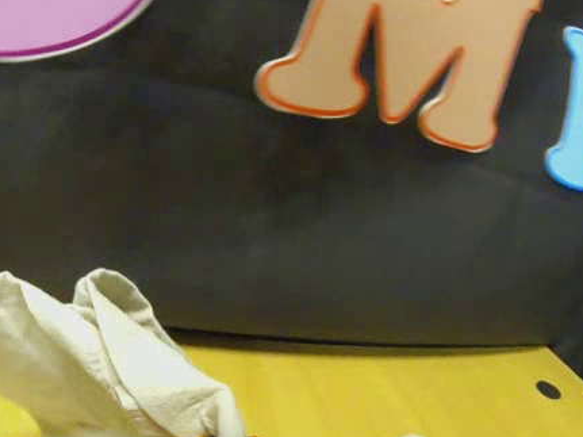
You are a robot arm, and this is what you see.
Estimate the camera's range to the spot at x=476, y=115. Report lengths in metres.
Approximately 0.419 m
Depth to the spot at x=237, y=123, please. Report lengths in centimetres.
Approximately 35.9 cm
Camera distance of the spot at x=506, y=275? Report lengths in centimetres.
Approximately 54.2 cm
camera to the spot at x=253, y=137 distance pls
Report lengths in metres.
Approximately 0.370 m
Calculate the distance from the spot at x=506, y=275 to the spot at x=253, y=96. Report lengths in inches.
Approximately 16.9 in
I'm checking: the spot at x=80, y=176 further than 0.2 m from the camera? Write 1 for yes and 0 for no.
1
